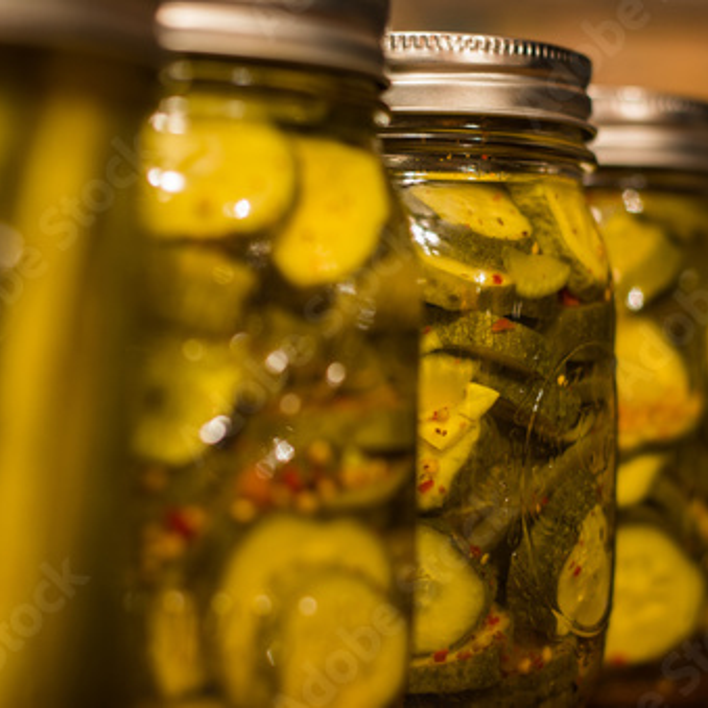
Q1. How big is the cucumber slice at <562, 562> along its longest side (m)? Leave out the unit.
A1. 0.042

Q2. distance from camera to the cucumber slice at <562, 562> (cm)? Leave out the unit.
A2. 53.3

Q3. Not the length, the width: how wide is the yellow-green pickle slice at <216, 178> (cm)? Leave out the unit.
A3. 3.5

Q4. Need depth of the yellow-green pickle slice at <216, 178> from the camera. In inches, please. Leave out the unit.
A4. 18.0

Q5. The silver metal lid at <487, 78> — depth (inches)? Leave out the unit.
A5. 20.9

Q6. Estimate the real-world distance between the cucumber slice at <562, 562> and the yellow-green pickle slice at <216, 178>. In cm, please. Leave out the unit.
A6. 15.1

